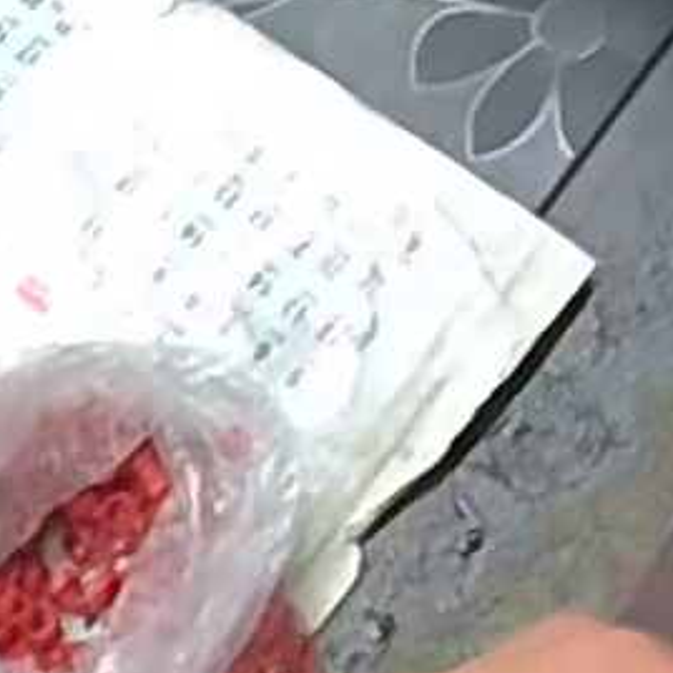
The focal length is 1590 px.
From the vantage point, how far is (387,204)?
323mm

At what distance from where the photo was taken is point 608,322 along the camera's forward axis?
323mm

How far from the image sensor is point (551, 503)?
31.1 centimetres

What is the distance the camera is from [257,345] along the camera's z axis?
1.039 ft

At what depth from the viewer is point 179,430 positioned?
298 millimetres

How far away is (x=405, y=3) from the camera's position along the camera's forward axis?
0.35 meters

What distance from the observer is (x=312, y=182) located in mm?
326

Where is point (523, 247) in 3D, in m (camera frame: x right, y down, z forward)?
(0.038, -0.018, 0.322)

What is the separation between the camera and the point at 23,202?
0.33 meters

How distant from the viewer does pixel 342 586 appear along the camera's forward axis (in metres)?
0.30

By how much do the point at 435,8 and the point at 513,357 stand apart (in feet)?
0.28

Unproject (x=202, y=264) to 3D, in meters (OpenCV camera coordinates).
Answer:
(-0.027, -0.015, 0.322)

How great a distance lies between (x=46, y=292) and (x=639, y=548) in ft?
0.42

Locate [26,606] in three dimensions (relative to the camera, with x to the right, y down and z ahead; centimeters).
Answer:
(-5.7, 4.9, 29.0)

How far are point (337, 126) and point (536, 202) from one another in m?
0.04

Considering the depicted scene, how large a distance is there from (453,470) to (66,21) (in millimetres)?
129
